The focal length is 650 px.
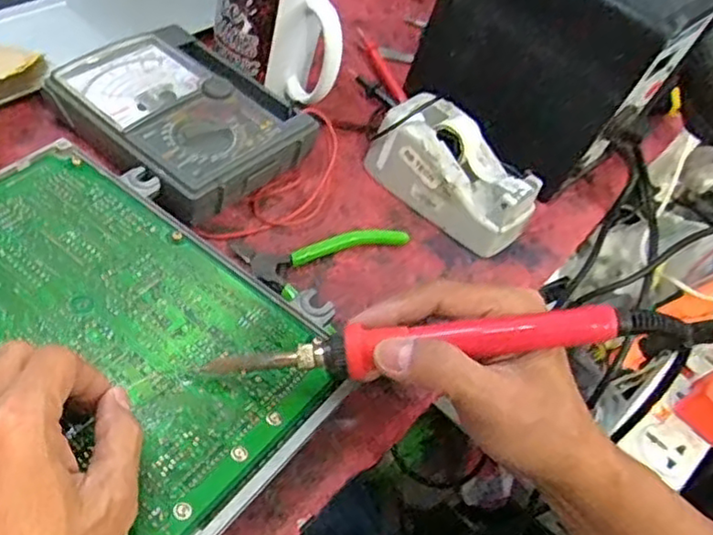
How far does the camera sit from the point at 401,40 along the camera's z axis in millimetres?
639

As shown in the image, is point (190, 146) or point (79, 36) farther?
point (79, 36)

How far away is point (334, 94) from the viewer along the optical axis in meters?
0.557

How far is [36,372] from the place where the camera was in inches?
9.02

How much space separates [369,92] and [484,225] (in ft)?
0.546

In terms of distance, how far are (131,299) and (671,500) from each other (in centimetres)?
29.0

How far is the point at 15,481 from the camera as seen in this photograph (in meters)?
0.205

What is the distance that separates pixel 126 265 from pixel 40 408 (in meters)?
0.146

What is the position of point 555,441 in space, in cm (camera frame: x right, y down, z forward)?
(8.6, 7.9, 30.7)

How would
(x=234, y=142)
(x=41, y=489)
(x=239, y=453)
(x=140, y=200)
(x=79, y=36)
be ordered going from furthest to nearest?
(x=79, y=36) → (x=234, y=142) → (x=140, y=200) → (x=239, y=453) → (x=41, y=489)

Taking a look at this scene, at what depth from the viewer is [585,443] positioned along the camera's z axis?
317 millimetres

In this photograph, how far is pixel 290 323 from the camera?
13.97 inches

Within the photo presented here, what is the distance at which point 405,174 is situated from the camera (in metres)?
0.482

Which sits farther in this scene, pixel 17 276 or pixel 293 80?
pixel 293 80

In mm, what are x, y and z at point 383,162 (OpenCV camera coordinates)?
(15, -72, 489)

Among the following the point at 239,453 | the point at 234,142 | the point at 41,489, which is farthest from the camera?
the point at 234,142

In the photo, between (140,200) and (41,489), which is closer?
(41,489)

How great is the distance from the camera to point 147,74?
18.18 inches

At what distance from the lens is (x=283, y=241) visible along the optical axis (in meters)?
0.439

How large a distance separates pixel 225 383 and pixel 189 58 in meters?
0.272

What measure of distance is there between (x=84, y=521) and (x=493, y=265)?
33.4cm

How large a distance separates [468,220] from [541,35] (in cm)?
13.2

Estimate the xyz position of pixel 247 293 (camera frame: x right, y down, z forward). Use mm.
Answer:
(-62, 15, 361)
